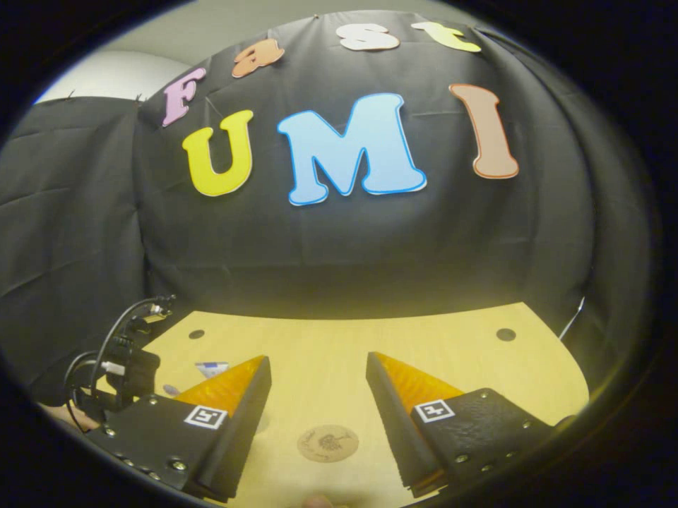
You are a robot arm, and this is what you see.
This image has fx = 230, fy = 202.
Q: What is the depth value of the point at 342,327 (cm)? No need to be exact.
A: 59 cm.
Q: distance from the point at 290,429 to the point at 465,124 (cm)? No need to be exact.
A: That's roughly 81 cm.
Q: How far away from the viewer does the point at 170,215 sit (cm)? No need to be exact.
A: Roughly 72 cm.
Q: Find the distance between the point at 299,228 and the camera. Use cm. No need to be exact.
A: That's 62 cm.
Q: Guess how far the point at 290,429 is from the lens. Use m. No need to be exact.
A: About 0.26 m.
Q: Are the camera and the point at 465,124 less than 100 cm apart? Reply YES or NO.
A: YES
